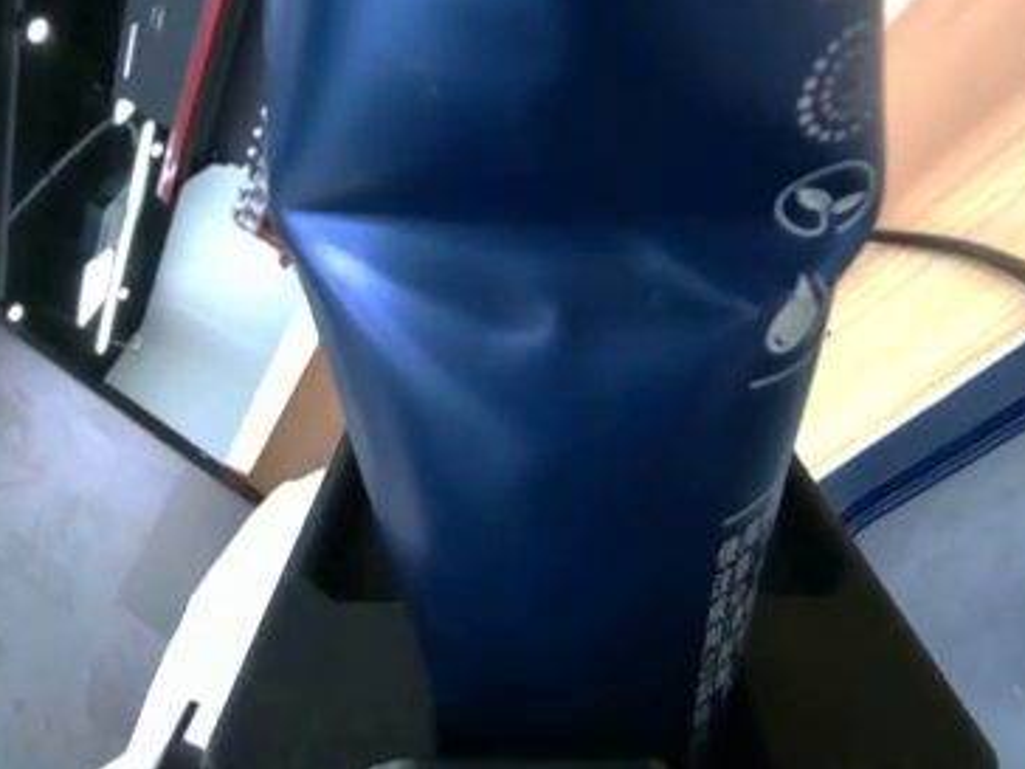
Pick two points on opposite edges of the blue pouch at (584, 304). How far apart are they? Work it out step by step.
True size ~ 3.1 cm
Endpoints: (311, 304), (829, 304)
Apparent size = 829 - 311 = 518 px
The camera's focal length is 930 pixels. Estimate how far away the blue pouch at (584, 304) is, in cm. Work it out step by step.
Distance = focal length * true size / apparent size = 930 * 3.1 / 518 = 5.6 cm
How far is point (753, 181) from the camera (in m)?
0.050
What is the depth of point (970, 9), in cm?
32.5
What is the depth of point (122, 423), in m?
0.603
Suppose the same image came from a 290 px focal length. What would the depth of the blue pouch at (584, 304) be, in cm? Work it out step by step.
Distance = focal length * true size / apparent size = 290 * 3.1 / 518 = 1.7 cm
